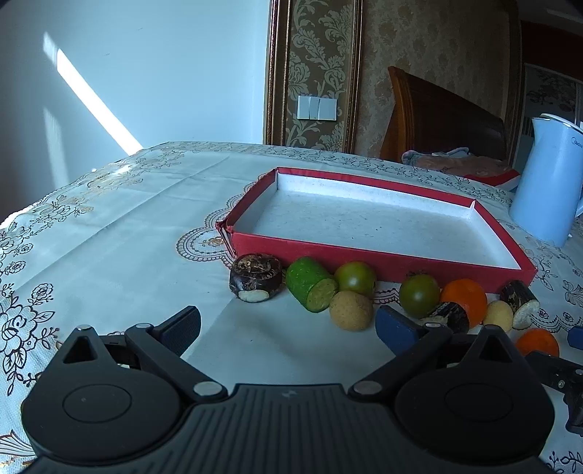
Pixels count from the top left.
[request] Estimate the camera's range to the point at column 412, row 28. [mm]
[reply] Its depth is about 989 millimetres.
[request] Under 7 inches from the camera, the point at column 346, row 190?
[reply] Nope.
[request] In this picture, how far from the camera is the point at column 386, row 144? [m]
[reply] It's about 1.202 metres away.
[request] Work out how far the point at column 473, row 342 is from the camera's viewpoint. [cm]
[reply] The depth is 8.0 centimetres.
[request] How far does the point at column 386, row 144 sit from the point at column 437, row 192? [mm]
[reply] ~967 millimetres
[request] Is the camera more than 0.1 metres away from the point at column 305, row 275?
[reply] Yep.
